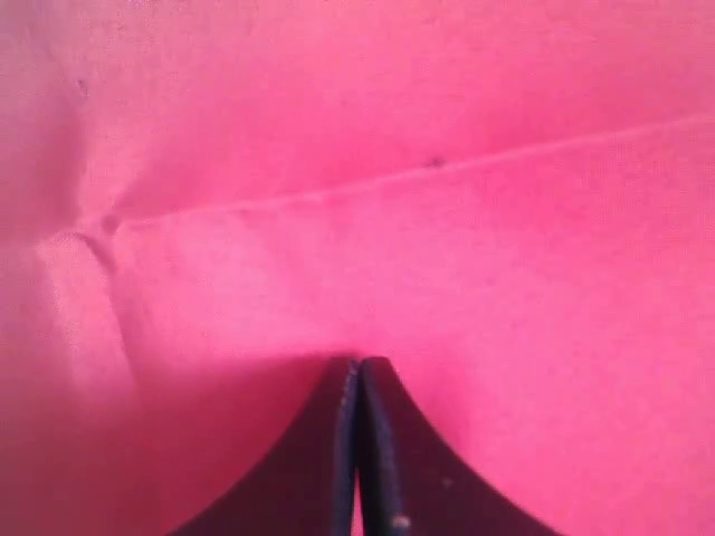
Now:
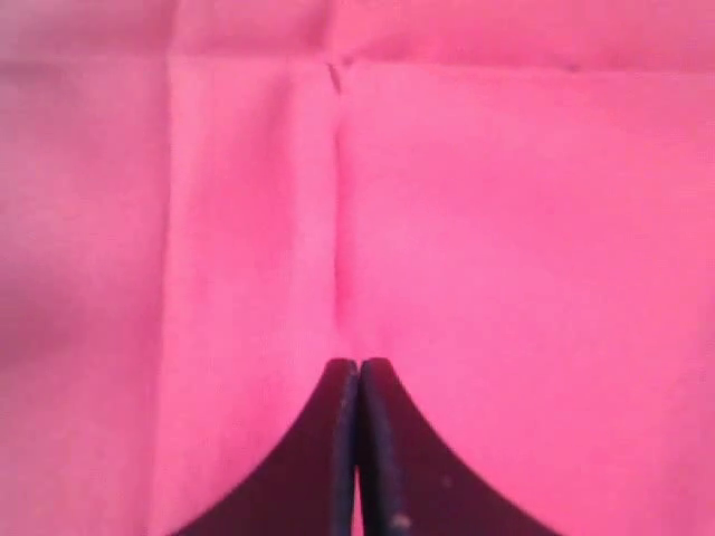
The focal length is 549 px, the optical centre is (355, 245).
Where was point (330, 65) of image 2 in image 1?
out of view
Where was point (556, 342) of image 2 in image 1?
[559, 233]
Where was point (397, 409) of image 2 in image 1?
on the gripper
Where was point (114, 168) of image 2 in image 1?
out of view
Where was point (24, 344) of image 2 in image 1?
out of view
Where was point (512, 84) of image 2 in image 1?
out of view
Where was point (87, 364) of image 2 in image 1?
out of view
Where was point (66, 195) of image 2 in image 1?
out of view
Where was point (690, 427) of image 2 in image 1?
out of view
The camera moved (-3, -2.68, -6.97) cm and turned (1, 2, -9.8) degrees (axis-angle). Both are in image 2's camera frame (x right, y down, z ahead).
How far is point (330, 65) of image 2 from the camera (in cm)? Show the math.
Same point in image 1: out of view, so can't triangulate
Depth ≈ 19.6 cm
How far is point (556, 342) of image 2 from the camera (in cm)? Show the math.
Same point in image 1: (559, 233)
Lens distortion: small
Corrected for the turn = (559, 233) rotated by (-1, -2, 9.8) degrees = (536, 275)
Parallax in y = 275 − 342 = -67 px
Pixels from centre = 275 − 245 = 30 px
Depth = (focal length × move down − pixels from centre × move ahead) / parallax = (549 × (-2.68) − 30 × (-6.97)) / (-67) = (-1471.32 − (-209.1)) / (-67) = -1262.22 / (-67) = 18.8 cm
